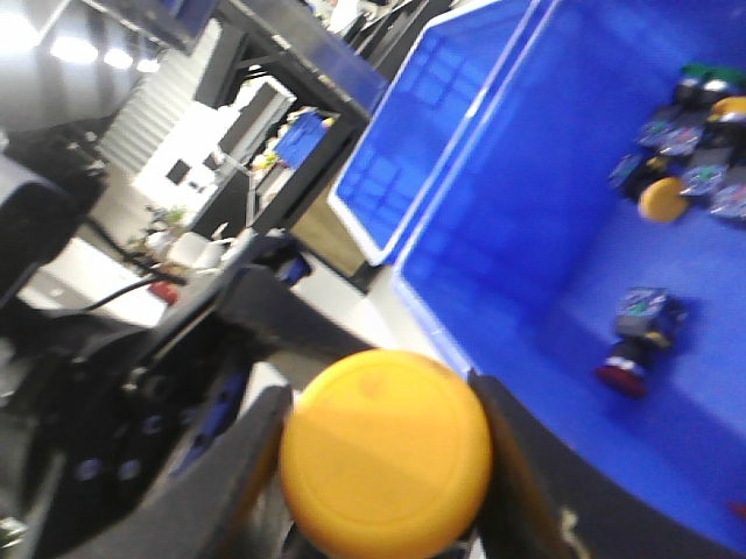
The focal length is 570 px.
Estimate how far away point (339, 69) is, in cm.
93.7
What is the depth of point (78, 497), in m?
0.154
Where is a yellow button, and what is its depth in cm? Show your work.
Location: (385, 460)
Opposite edges: (279, 453), (492, 453)
Size in pixels = 492 − 279 = 213 px
Real size ≈ 3.5 cm
Depth = focal length × real size / size in pixels = 570 × 3.5 / 213 = 9.4 cm
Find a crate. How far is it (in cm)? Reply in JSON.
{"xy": [513, 210], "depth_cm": 53.7}
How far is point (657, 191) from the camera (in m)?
0.470
